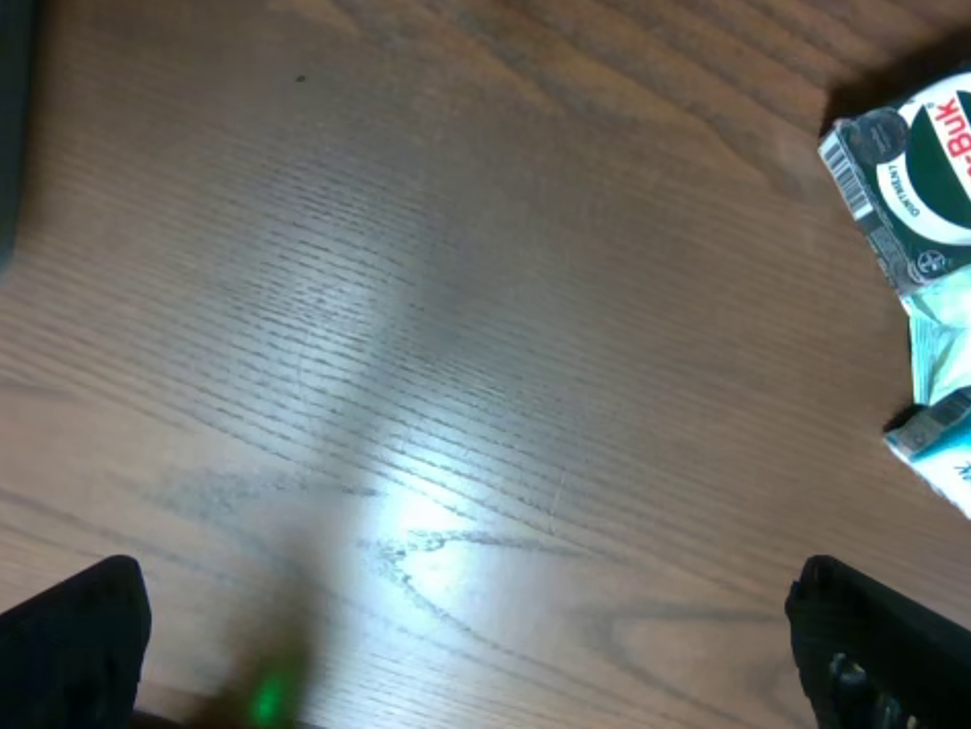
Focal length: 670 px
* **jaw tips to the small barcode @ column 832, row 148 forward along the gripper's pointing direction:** 16.9 cm.
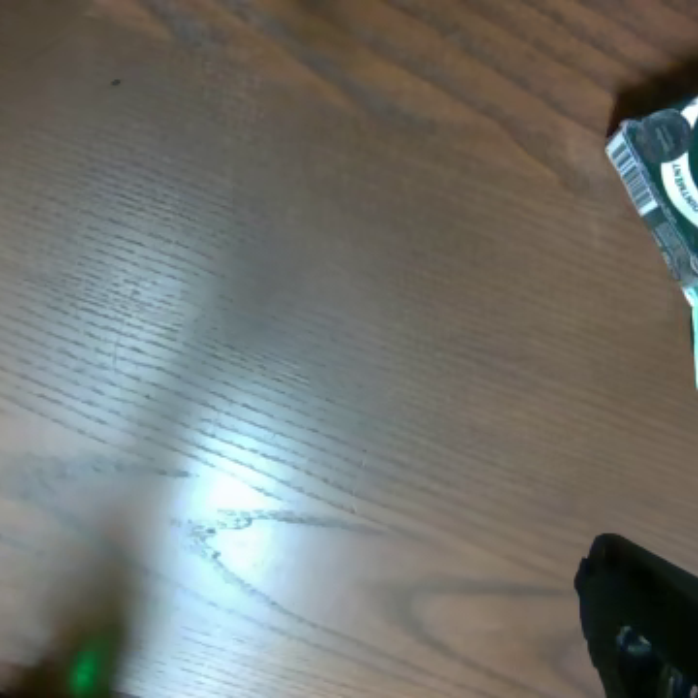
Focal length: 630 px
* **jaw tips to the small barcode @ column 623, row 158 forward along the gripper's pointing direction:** 16.8 cm.
